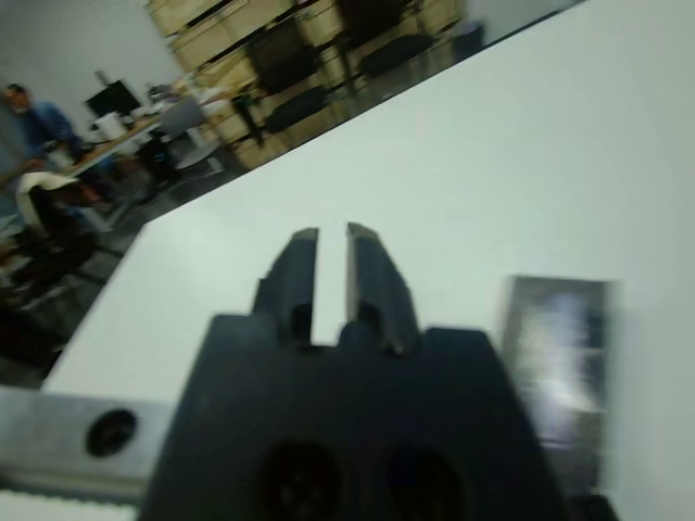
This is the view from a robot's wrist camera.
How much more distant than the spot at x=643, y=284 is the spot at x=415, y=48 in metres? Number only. 1.54
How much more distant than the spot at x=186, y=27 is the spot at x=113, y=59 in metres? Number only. 0.81
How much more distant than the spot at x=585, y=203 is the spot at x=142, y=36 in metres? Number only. 2.52
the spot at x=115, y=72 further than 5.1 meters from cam no
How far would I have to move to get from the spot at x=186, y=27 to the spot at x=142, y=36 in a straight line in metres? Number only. 1.14
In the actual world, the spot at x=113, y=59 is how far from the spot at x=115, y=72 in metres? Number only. 0.11
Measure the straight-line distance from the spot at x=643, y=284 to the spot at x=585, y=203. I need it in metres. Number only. 0.08
